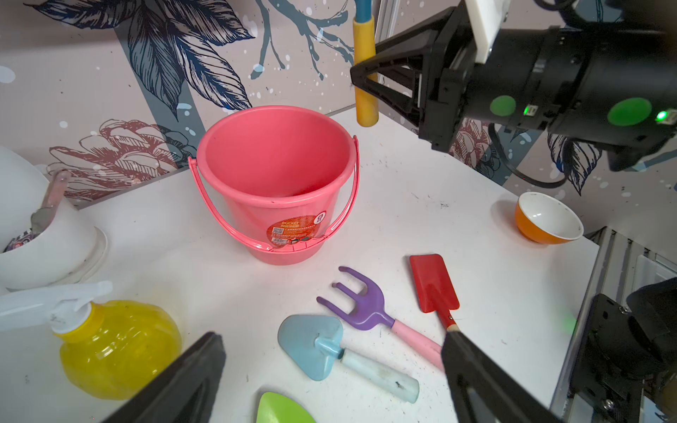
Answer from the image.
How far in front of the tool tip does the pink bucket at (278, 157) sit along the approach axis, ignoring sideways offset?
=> approx. 373 millimetres
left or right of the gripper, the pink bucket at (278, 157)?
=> left
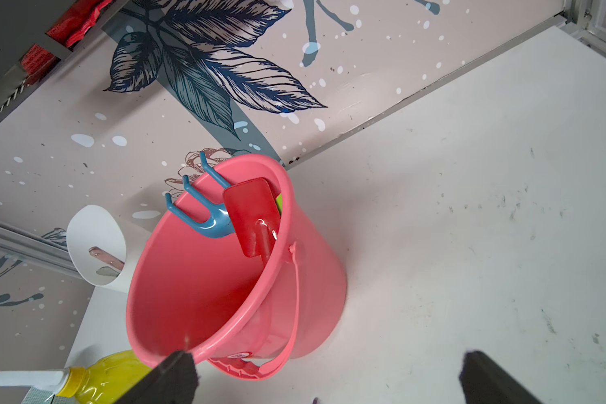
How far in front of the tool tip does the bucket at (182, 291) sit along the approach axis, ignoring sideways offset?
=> approx. 198 millimetres
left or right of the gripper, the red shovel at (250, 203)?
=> left
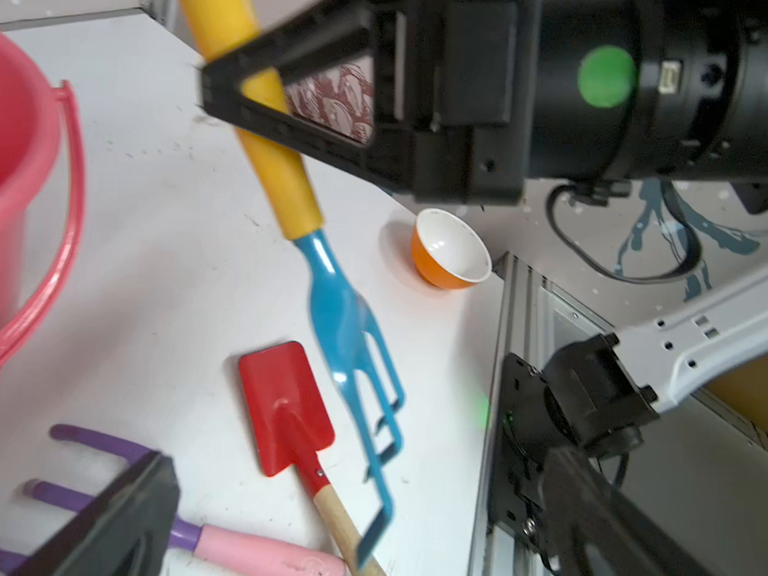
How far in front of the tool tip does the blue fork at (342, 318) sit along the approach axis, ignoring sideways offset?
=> approx. 69 millimetres
